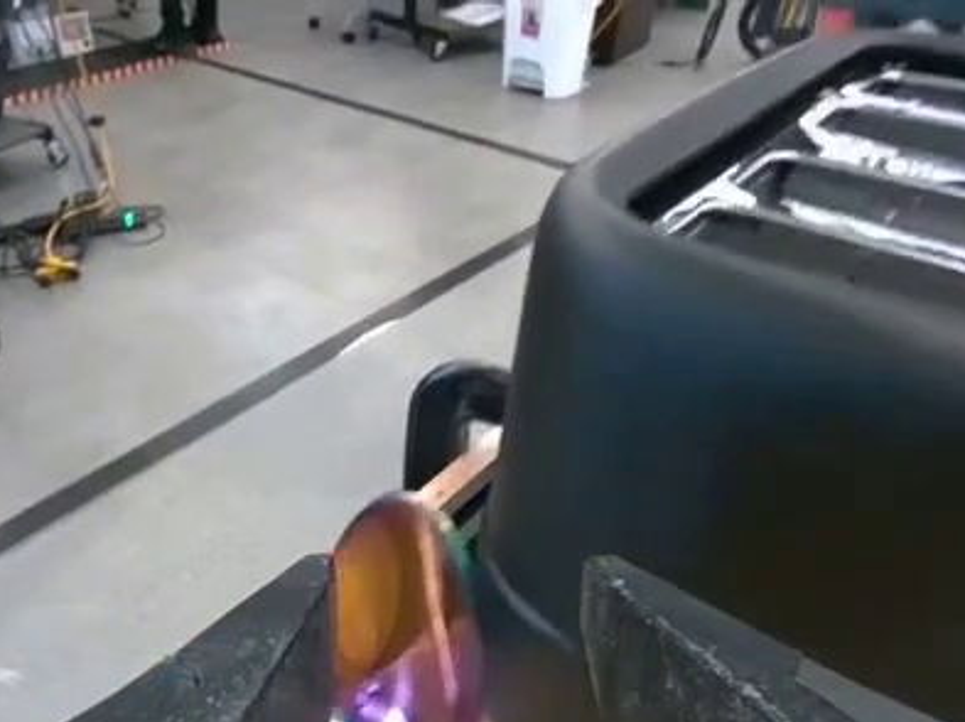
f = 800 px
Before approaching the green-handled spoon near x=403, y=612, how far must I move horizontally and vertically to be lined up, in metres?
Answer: 0.008 meters left, then 0.003 meters down.
